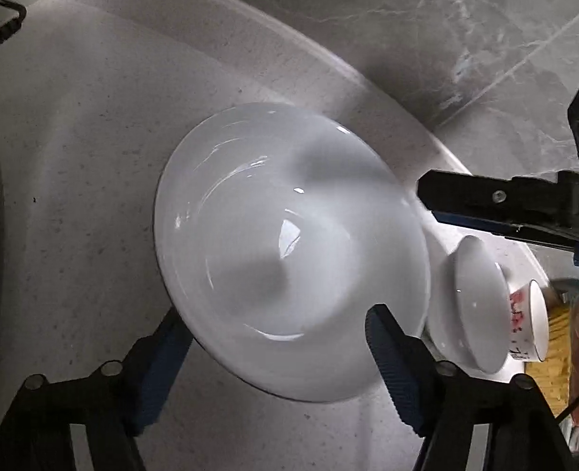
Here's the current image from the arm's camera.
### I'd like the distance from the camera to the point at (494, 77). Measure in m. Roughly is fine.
Roughly 0.22 meters.

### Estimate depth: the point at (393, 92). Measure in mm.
Roughly 273 millimeters.

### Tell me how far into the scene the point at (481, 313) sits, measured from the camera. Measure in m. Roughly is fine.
Roughly 0.19 meters.

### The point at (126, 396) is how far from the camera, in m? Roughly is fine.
Roughly 0.07 meters.

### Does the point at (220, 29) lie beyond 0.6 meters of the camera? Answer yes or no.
No.

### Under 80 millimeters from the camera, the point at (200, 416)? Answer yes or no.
No.

